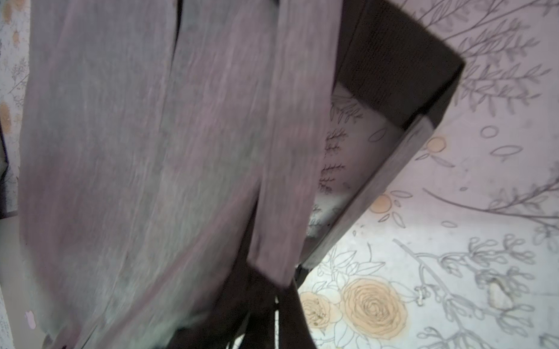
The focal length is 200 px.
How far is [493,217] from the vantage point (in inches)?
4.24

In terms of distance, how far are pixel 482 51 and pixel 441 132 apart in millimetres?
40

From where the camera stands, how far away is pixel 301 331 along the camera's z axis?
0.213ft

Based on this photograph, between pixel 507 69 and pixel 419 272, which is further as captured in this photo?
pixel 419 272

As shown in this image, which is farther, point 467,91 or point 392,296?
point 392,296

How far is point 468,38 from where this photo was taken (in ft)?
0.337

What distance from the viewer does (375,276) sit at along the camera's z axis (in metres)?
0.132

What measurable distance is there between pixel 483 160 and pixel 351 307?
0.112 metres

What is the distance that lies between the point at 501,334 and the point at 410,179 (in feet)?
0.292

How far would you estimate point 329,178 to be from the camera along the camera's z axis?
0.442 ft

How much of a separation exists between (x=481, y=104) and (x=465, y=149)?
0.022 metres

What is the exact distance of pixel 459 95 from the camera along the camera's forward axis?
0.350 feet

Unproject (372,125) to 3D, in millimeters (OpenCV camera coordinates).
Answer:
(56, -28, 122)

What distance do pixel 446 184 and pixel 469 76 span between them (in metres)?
0.053

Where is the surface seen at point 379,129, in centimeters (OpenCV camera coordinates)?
(6.0, -2.5, 12.1)

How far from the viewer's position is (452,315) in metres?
0.119

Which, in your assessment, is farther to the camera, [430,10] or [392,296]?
[392,296]

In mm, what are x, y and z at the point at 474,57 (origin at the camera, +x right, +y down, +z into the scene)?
(99, -55, 103)

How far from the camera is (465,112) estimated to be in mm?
106

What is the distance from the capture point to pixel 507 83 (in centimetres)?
10.0

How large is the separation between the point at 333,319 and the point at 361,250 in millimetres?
53
